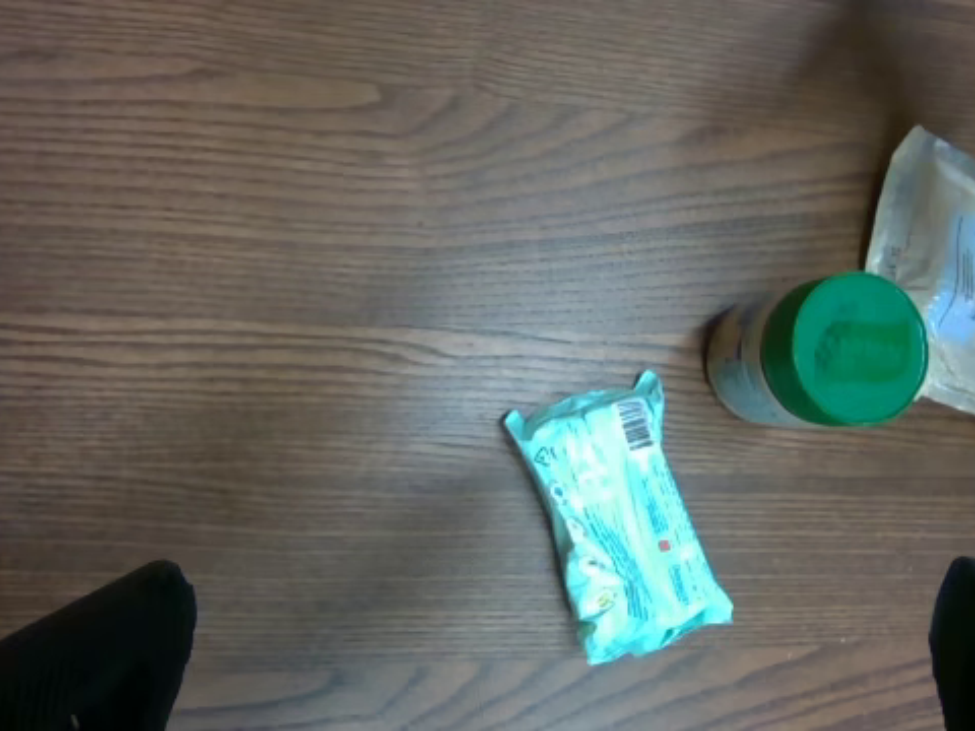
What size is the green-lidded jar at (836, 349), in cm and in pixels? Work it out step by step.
True size ≈ 9.7 cm
Opposite edges: (707, 349), (927, 349)
Size in pixels = 927 − 707 = 220 px
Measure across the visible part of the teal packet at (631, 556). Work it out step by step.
True size ≈ 12.4 cm
Opposite edges: (580, 397), (661, 646)
Size in pixels = √((661 − 580)² + (646 − 397)²) = 262 px
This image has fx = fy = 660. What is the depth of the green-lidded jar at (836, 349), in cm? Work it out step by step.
Distance = focal length × true size / size in pixels = 660 × 9.7 / 220 = 29.1 cm
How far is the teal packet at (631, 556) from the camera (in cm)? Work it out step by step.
Distance = focal length × true size / size in pixels = 660 × 12.4 / 262 = 31.2 cm
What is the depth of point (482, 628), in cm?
32.1
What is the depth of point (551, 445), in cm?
31.3
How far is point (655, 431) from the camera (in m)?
0.32
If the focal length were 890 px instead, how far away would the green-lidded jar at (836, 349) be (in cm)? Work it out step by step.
Distance = focal length × true size / size in pixels = 890 × 9.7 / 220 = 39.2 cm
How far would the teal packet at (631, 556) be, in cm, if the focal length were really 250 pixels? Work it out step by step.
Distance = focal length × true size / size in pixels = 250 × 12.4 / 262 = 11.8 cm
